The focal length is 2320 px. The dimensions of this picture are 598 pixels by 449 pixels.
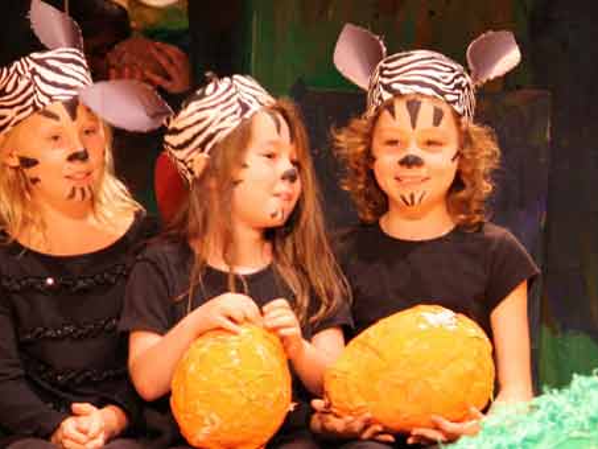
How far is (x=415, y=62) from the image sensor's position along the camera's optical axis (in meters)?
5.08

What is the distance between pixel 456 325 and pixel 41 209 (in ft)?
3.87

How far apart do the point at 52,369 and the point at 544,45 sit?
1997 mm

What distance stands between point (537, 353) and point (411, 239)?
145cm

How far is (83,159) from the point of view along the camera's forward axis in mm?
5119

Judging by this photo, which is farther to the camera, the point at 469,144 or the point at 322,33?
the point at 322,33

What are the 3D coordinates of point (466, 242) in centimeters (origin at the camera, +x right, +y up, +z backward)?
(37, -4, -517)

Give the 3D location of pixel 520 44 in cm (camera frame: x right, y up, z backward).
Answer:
(62, 50, -648)

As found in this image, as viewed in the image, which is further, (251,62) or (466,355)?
(251,62)

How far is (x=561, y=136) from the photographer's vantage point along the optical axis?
652 cm

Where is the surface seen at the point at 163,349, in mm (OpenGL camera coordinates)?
(-276, -253, -4691)

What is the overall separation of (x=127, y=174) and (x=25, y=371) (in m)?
1.42

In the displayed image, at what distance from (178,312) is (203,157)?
34 cm

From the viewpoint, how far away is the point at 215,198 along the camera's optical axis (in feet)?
16.4

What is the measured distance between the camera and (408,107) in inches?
197

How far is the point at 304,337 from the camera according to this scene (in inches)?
195

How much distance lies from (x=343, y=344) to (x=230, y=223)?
0.36 metres

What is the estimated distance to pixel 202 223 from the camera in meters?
5.03

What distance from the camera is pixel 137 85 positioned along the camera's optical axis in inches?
200

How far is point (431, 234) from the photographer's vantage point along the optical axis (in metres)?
5.23

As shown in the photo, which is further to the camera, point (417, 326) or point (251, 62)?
point (251, 62)
